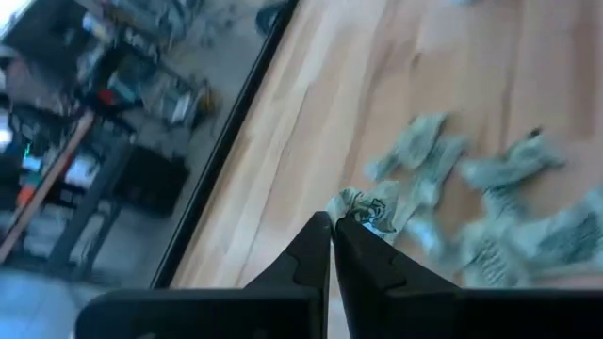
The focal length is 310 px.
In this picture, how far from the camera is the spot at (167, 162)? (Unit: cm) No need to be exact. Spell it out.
Two hundred fifty-seven centimetres
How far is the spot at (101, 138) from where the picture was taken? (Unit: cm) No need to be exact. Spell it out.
Two hundred seventy-four centimetres
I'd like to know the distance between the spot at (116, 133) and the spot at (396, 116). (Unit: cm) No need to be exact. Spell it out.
Three hundred twenty-four centimetres
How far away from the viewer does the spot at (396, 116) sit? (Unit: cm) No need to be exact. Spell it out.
Twenty-eight centimetres
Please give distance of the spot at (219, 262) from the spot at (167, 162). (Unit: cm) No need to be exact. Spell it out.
Two hundred forty-six centimetres
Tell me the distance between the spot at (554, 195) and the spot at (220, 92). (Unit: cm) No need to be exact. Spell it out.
Three hundred fifteen centimetres
